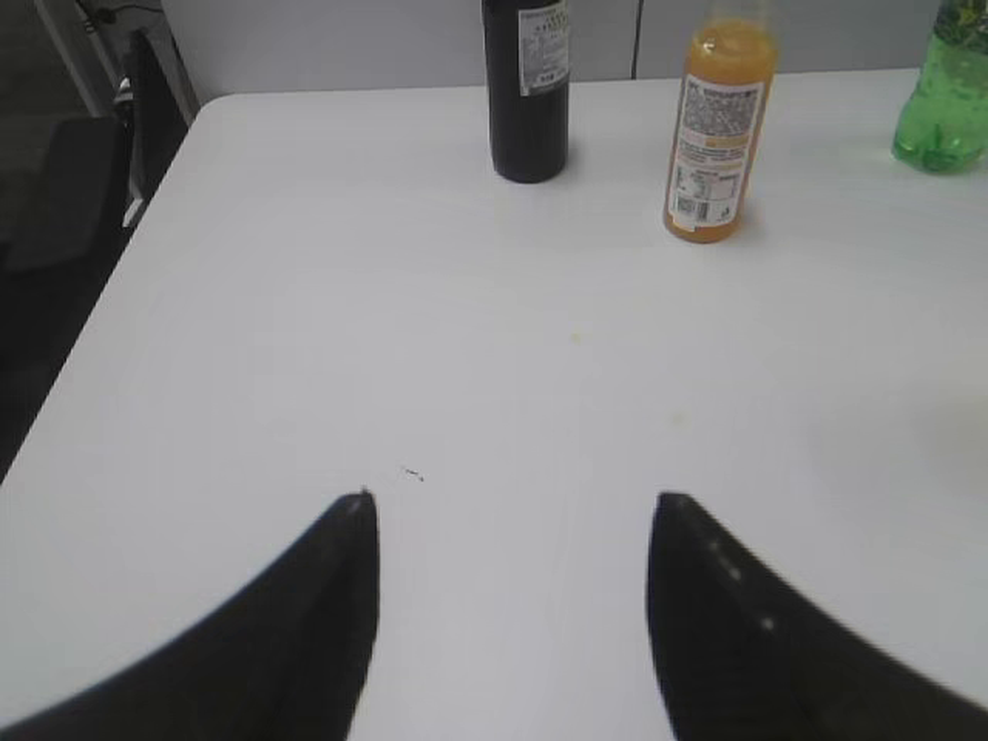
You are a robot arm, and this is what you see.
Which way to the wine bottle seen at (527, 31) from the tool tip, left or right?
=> Right
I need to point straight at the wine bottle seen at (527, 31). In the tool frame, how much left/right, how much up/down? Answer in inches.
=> Right: 0.5 inches / up: 3.6 inches
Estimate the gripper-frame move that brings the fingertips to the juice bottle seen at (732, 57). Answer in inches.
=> Right: 4.9 inches / up: 3.0 inches / forward: 13.7 inches
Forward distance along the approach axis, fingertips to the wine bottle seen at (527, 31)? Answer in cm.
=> About 42.5 centimeters
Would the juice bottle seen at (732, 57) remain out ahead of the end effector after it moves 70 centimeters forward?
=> No
